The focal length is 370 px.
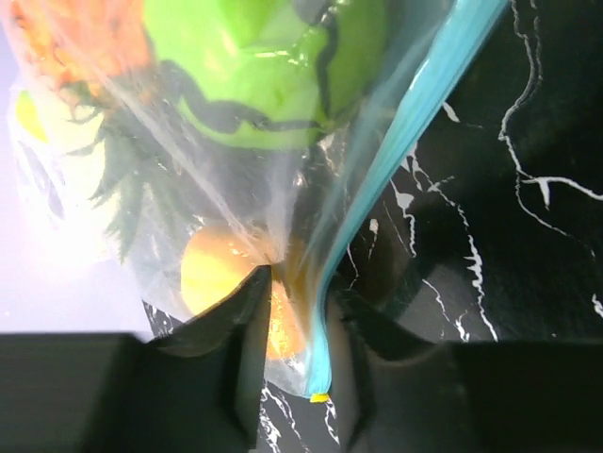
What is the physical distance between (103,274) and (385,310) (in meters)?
0.445

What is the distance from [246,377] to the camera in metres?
0.088

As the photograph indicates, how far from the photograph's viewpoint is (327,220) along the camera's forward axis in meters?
0.169

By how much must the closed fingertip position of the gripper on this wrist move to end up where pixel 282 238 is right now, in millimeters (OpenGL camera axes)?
(-8, 15, -20)

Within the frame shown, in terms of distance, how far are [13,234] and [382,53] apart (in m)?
0.503

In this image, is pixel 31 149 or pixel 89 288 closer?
pixel 31 149

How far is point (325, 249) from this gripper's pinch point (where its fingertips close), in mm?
25

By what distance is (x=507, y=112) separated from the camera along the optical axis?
0.389ft

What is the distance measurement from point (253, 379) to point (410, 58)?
12.0 centimetres

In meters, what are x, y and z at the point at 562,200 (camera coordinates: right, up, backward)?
(0.081, 0.009, -0.113)

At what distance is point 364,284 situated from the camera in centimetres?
18.3

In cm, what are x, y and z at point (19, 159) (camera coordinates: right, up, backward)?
(-36.4, 9.1, -46.6)

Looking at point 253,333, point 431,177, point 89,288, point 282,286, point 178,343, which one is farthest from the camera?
point 89,288

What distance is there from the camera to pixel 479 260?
137 millimetres

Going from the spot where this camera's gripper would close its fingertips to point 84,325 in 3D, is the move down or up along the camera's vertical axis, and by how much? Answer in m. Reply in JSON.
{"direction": "down", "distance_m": 0.104}

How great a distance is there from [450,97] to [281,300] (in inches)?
4.27

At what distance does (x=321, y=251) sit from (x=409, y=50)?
88 millimetres

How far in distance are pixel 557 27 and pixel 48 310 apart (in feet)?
1.792

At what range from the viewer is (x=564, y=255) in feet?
0.381

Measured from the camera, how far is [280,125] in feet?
0.486

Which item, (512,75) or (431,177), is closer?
(512,75)

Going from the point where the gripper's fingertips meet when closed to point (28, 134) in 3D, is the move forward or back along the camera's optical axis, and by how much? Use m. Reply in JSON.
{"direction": "forward", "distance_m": 0.272}

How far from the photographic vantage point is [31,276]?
450 mm

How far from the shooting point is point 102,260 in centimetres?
48.8

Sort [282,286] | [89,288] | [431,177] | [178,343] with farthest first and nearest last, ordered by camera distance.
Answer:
[89,288], [282,286], [431,177], [178,343]

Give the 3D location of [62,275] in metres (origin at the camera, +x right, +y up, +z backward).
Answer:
(-0.309, -0.058, -0.468)

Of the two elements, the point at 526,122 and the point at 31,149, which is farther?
the point at 31,149
